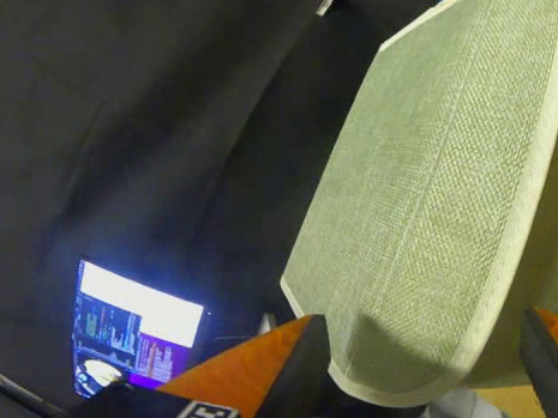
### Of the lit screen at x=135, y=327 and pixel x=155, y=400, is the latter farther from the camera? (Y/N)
N

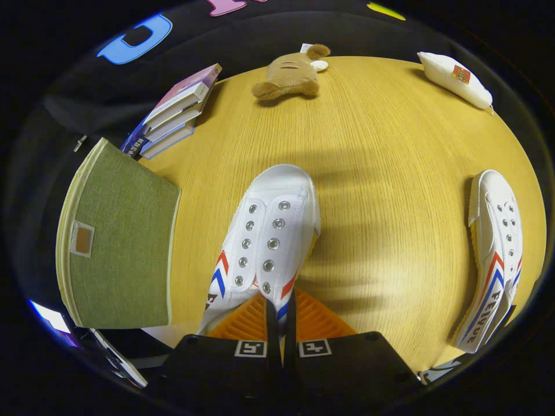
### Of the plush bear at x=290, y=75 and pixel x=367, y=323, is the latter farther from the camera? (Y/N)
N

